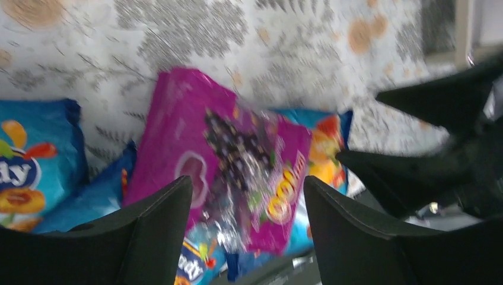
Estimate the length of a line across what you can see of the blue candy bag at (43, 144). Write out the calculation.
True span ≈ 8.9 cm
Edges: (43, 101), (43, 213)
Span in pixels = 213 − 101 = 112 px
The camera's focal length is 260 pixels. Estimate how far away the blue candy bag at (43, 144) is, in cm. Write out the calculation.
Distance = focal length × true span ÷ span in pixels = 260 × 8.9 ÷ 112 = 20.7 cm
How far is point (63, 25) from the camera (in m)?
0.22
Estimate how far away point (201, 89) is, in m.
0.21
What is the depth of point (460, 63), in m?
0.38
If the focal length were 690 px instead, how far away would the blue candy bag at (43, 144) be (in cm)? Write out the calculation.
Distance = focal length × true span ÷ span in pixels = 690 × 8.9 ÷ 112 = 54.8 cm
